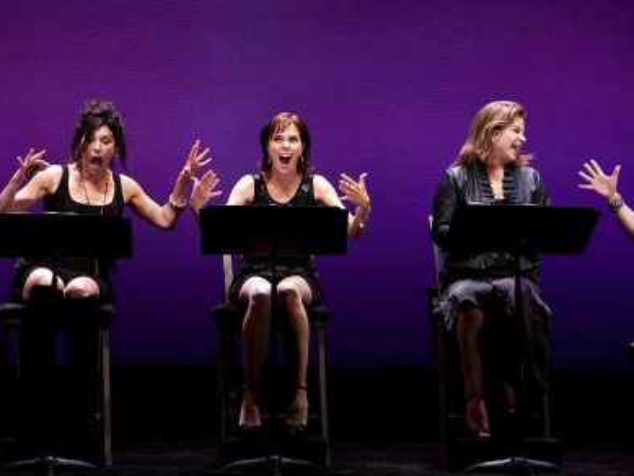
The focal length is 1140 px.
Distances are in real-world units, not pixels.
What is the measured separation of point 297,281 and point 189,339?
1.15 metres

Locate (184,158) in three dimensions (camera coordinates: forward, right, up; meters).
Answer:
(5.34, -0.62, 0.37)

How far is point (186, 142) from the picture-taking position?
535 cm

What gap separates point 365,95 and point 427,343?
1.20 meters

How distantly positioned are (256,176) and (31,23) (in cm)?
146

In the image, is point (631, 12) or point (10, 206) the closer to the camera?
point (10, 206)

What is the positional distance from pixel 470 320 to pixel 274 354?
2.44 feet

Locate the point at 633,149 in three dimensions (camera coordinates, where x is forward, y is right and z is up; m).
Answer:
(5.37, 1.48, 0.42)

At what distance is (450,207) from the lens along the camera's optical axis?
4436 mm

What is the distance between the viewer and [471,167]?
4.58m

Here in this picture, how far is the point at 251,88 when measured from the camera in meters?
5.37

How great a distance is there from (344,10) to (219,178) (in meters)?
1.00

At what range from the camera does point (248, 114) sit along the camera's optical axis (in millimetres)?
5363

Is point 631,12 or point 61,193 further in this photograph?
point 631,12

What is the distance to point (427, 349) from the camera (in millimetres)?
5379

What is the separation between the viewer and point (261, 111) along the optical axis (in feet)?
17.6

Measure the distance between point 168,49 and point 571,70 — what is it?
1903 millimetres

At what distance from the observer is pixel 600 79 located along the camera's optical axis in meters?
5.39

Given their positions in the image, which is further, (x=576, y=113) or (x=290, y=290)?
(x=576, y=113)

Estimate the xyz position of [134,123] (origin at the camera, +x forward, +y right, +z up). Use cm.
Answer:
(534, -86, 54)

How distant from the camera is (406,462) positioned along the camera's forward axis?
447 cm
